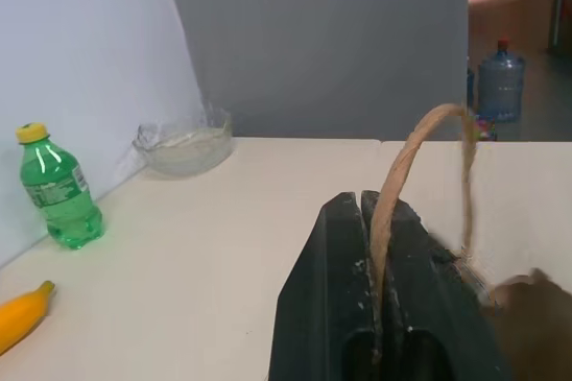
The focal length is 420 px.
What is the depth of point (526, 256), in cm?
40.1
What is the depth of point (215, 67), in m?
0.829
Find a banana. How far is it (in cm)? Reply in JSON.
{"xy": [16, 317], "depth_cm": 39.0}
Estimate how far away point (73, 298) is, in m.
0.441
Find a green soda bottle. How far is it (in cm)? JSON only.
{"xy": [57, 191], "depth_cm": 49.2}
